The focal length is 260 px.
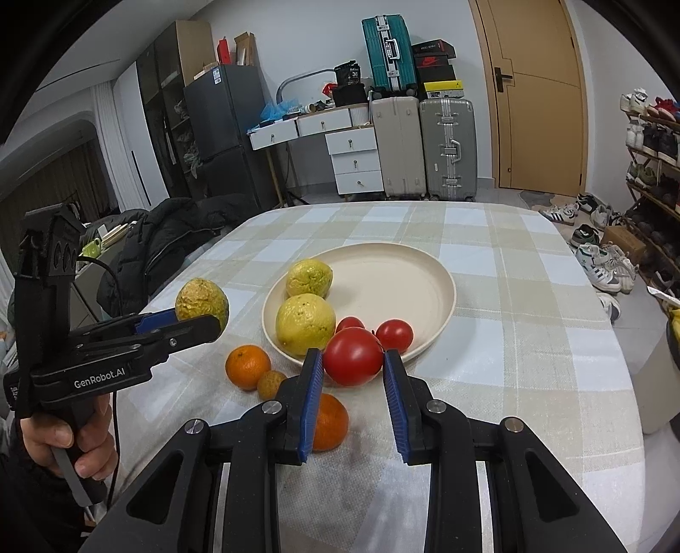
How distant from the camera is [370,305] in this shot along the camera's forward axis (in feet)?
0.988

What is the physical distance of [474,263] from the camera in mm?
340

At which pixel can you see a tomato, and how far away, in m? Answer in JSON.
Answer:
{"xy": [353, 356], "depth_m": 0.123}

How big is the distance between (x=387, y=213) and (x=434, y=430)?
51.3 cm

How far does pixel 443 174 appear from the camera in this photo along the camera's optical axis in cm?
170.6

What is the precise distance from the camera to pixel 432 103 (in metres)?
1.394

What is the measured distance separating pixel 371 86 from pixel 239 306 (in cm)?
206.6

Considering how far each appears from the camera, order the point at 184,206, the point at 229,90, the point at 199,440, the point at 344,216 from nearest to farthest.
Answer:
1. the point at 199,440
2. the point at 344,216
3. the point at 184,206
4. the point at 229,90

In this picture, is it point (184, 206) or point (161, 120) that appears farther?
point (161, 120)

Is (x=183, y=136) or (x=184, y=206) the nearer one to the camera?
(x=184, y=206)

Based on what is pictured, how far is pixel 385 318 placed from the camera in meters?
0.280

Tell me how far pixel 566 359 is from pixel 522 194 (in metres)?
2.440

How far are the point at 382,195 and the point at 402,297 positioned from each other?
1.975 metres

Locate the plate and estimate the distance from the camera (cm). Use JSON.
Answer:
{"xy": [429, 272], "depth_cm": 31.3}

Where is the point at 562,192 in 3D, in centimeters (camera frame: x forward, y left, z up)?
(181.3, -208.4, 101.1)

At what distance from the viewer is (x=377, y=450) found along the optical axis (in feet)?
0.564

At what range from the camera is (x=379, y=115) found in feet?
5.208

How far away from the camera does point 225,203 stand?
1.018 meters

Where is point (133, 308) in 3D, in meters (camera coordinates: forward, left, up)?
(0.627, 0.713, -0.046)
